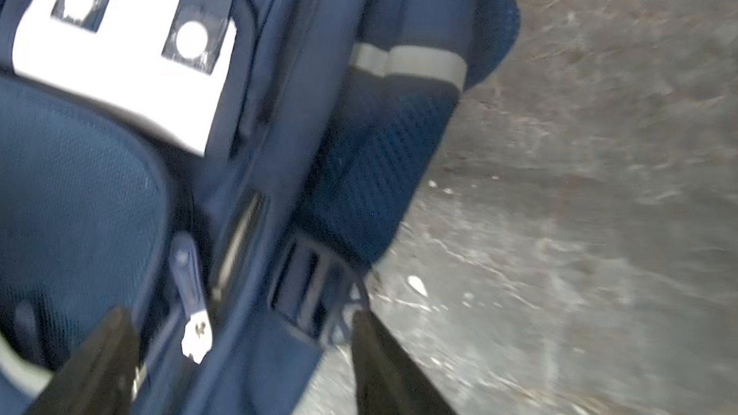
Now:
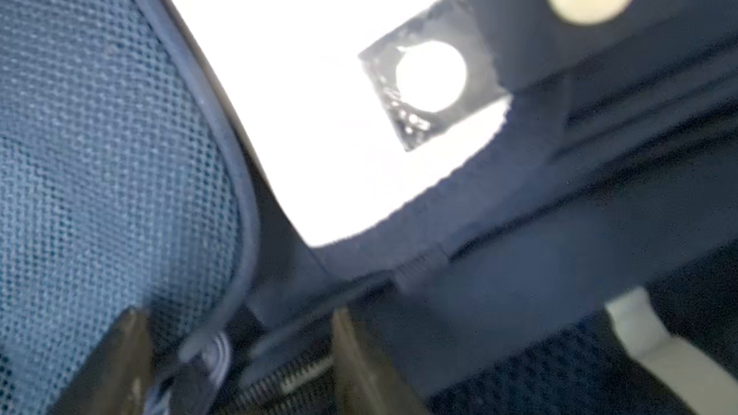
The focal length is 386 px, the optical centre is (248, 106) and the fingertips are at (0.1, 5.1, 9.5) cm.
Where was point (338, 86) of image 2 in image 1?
[164, 73]
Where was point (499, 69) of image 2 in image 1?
[214, 15]
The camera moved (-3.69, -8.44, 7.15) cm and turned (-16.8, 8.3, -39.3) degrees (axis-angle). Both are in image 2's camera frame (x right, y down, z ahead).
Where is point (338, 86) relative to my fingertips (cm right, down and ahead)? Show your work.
Match in image 1: (164, 73)
Lens distortion: small
With the camera's turn undone = (164, 73) rotated by (16.8, -8.3, 39.3) degrees = (183, -116)
Shift in y = -116 − 86 = -202 px
Pixels from centre = -116 − 106 = -222 px
Depth = (focal length × move down − pixels from centre × move ahead) / shift = (386 × (-8.44) − (-222) × 7.15) / (-202) = (-3257.84 − (-1587.3)) / (-202) = -1670.54 / (-202) = 8.3 cm
Right of the camera = (x − centre x) × depth / focal length = (338 − 248) × 8.3 / 386 = 1.9 cm
Down from the camera = (y − centre y) × depth / focal length = (86 − 106) × 8.3 / 386 = -0.4 cm
Offset = (right, down, depth) − fingertips = (1.9, -0.4, 8.3) − (0.1, 5.1, 9.5) = (1.8, -5.5, -1.2) cm
Is that point where the fingertips would close? no
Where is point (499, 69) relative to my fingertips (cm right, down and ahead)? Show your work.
Match in image 1: (214, 15)
Lens distortion: small
With the camera's turn undone = (214, 15) rotated by (16.8, -8.3, 39.3) degrees = (269, -131)
Shift in x = 269 − 499 = -230 px
Pixels from centre = 269 − 248 = 21 px
Depth = (focal length × move right − pixels from centre × move ahead) / shift = (386 × (-3.69) − 21 × 7.15) / (-230) = (-1424.34 − 150.15) / (-230) = -1574.49 / (-230) = 6.8 cm
Right of the camera = (x − centre x) × depth / focal length = (499 − 248) × 6.8 / 386 = 4.4 cm
Down from the camera = (y − centre y) × depth / focal length = (69 − 106) × 6.8 / 386 = -0.7 cm
Offset = (right, down, depth) − fingertips = (4.4, -0.7, 6.8) − (0.1, 5.1, 9.5) = (4.3, -5.8, -2.7) cm
Is that point where the fingertips would close? no
